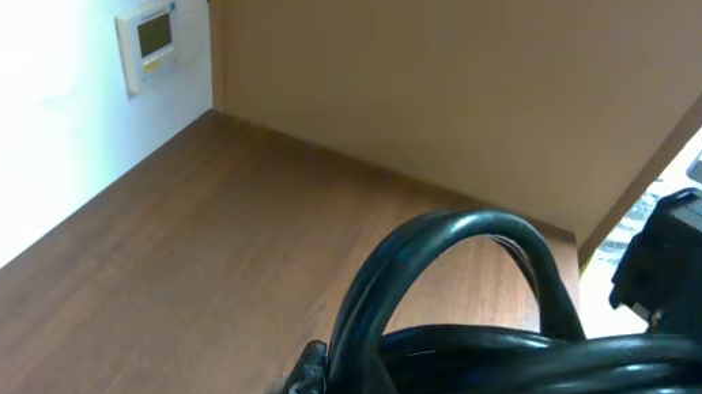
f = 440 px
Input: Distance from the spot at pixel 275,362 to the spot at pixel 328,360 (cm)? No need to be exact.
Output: 51
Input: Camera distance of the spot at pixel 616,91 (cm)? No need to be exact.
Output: 71
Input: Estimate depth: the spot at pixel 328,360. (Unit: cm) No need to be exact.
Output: 8
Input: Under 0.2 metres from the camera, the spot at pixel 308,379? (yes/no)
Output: yes
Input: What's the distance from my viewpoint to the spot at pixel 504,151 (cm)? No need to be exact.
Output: 82
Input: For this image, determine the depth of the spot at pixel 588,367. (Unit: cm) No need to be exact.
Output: 10
